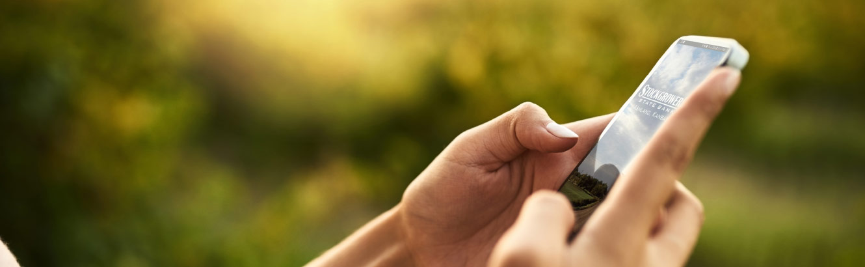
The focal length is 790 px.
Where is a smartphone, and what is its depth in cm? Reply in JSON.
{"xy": [645, 117], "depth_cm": 39.3}
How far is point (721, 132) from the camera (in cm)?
58.6
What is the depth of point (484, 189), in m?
0.450
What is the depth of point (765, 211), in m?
0.562
